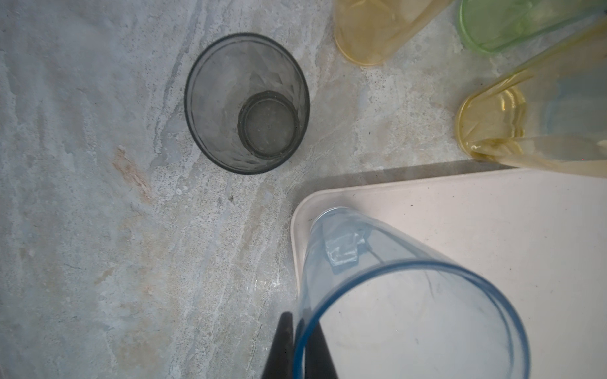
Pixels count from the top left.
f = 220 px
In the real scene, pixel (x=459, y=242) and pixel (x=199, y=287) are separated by 26.1 cm, point to point.
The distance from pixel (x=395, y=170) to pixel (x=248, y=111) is 14.4 cm.
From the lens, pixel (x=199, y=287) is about 22.7 cm away.
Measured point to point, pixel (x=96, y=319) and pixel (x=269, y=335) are 18.9 cm apart.
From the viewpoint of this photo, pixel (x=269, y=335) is 23.0 cm away.
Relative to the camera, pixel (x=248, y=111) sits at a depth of 20.1 cm.
